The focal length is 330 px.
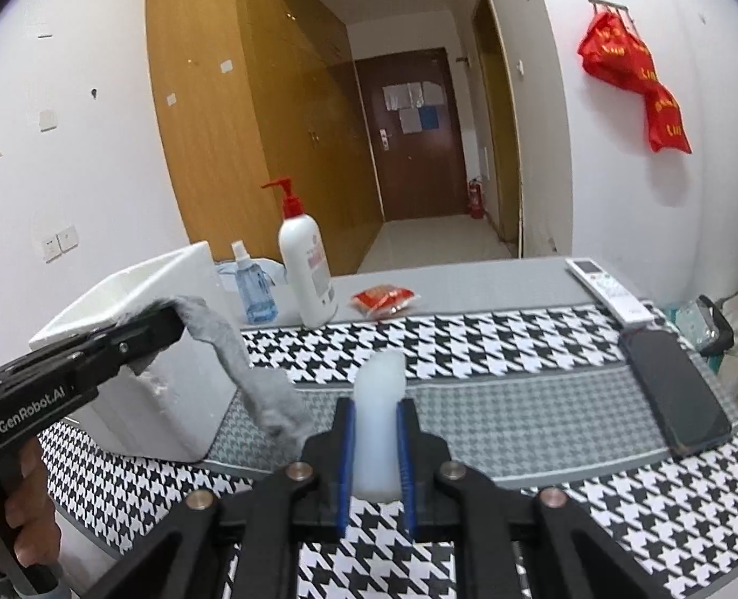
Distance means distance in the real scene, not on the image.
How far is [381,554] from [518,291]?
37.3 cm

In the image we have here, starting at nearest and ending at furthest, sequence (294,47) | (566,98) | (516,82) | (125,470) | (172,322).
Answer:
(172,322)
(125,470)
(566,98)
(516,82)
(294,47)

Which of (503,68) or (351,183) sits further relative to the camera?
(351,183)

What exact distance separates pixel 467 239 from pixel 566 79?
2109 millimetres

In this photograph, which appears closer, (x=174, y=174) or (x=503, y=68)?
(x=174, y=174)

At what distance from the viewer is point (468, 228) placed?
10.564 feet

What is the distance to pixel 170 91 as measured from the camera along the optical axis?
3.978ft

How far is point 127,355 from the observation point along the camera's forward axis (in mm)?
122

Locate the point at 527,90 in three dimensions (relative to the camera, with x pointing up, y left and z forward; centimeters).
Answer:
(108.7, -79.3, 129.5)

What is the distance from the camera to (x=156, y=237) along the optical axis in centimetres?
137.1

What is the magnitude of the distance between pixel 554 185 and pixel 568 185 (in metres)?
0.17

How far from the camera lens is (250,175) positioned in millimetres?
1392

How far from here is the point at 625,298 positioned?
1.068 ft

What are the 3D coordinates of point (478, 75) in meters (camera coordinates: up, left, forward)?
(1.975, -0.935, 2.276)

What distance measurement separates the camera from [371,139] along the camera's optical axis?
11.566 feet

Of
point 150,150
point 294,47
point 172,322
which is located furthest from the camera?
point 294,47

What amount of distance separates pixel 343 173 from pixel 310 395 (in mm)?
2442

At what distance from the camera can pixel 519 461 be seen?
204 mm

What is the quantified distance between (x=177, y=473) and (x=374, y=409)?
0.25 m

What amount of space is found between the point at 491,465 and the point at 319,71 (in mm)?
2685

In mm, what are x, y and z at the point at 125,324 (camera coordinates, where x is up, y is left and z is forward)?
(-10, 118, 128)

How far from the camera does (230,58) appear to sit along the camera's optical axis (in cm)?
112.1
